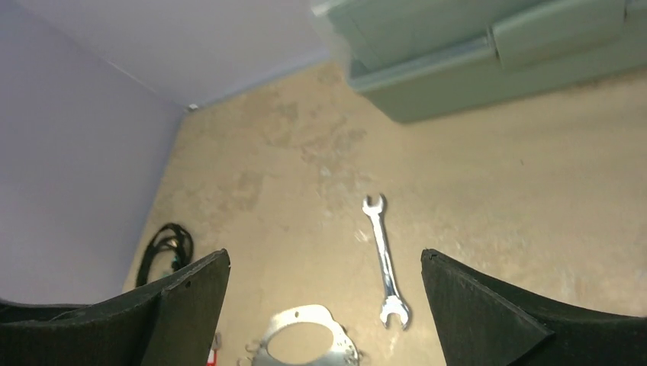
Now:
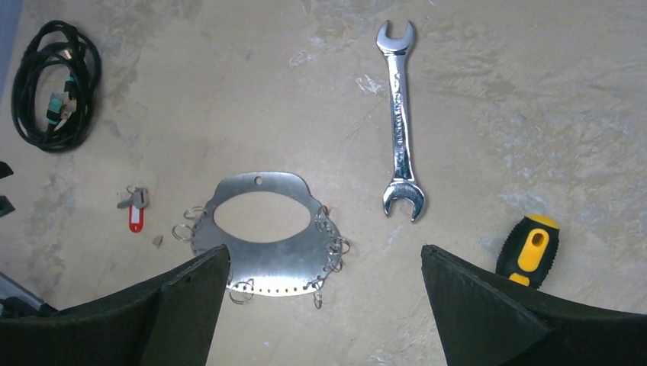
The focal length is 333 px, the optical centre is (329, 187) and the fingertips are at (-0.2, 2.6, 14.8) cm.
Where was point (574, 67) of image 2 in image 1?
[481, 206]
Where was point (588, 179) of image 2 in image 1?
[511, 278]
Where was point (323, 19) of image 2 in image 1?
[329, 199]
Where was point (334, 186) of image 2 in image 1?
[348, 310]
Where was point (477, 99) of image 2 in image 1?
[429, 236]
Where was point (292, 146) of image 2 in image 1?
[318, 285]
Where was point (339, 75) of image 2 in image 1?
[343, 233]
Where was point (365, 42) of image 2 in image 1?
[356, 209]
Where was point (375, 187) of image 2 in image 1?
[375, 307]
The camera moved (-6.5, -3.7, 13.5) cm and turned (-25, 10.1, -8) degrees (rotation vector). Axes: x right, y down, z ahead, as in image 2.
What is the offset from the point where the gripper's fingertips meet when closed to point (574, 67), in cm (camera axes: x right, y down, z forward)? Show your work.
Match in image 1: (481, 206)
Lens distortion: small
With the camera's turn undone = (481, 206) rotated by (25, -10.1, 8) degrees = (427, 76)
Parallax in x = 427 - 574 = -147 px
Pixels from centre = 427 - 329 = 98 px
Depth = (focal length × move right - pixels from centre × move ahead) / parallax = (333 × (-6.5) - 98 × 13.5) / (-147) = (-2164.5 - 1323) / (-147) = -3487.5 / (-147) = 23.7 cm
Right of the camera ≈ 17.8 cm
Down from the camera ≈ -8.7 cm
Offset = (right, down, depth) - fingertips = (17.8, -8.7, 23.7) - (-0.2, 2.6, 14.8) = (18.0, -11.3, 8.9) cm
If I closed now, would that point be between the fingertips? no
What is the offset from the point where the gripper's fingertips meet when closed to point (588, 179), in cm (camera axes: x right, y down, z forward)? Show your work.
Match in image 1: (511, 278)
Lens distortion: small
With the camera's turn undone = (511, 278) rotated by (25, -10.1, 8) degrees = (433, 147)
Parallax in x = 433 - 588 = -155 px
Pixels from centre = 433 - 329 = 104 px
Depth = (focal length × move right - pixels from centre × move ahead) / parallax = (333 × (-6.5) - 104 × 13.5) / (-155) = (-2164.5 - 1404) / (-155) = -3568.5 / (-155) = 23.0 cm
Right of the camera ≈ 18.2 cm
Down from the camera ≈ -0.6 cm
Offset = (right, down, depth) - fingertips = (18.2, -0.6, 23.0) - (-0.2, 2.6, 14.8) = (18.4, -3.2, 8.2) cm
If I closed now, would that point be between the fingertips? no
